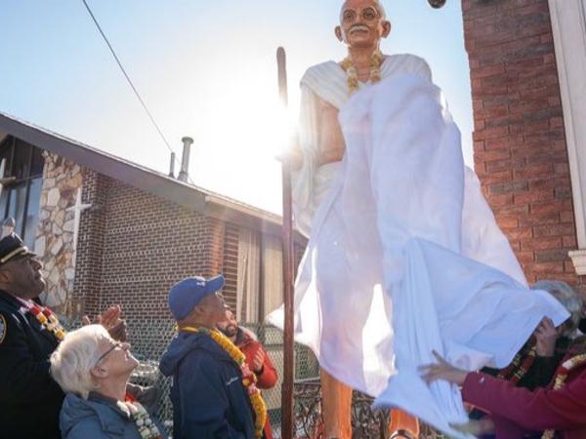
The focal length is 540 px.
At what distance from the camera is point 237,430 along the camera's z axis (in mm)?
2721

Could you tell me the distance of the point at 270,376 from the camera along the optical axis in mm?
3469

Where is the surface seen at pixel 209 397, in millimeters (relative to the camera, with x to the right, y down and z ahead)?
(-397, 851, 2617)

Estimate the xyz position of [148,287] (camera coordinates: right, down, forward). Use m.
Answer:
(-2.72, 1.28, 10.42)

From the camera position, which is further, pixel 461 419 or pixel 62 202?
pixel 62 202

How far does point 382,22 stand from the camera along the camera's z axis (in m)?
2.73

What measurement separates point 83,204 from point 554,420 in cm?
1111

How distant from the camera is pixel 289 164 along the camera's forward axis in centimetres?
264

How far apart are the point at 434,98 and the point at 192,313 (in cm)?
173

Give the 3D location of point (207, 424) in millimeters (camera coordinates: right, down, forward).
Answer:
(-397, 958, 2555)

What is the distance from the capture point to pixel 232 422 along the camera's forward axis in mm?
2704

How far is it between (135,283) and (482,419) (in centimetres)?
925

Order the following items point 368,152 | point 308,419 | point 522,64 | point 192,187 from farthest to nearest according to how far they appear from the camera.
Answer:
1. point 192,187
2. point 308,419
3. point 522,64
4. point 368,152

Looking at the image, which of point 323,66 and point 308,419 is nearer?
point 323,66

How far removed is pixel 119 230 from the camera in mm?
11232

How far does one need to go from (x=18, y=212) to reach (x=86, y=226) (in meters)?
2.74

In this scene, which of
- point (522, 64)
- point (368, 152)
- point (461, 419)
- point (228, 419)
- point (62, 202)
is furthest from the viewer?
point (62, 202)

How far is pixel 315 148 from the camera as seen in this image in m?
2.70

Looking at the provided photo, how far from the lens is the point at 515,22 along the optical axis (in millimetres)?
4186

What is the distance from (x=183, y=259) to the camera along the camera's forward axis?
10.1m

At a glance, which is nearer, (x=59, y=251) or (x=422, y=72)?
(x=422, y=72)

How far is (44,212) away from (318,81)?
10948 mm

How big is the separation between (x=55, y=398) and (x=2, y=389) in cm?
23
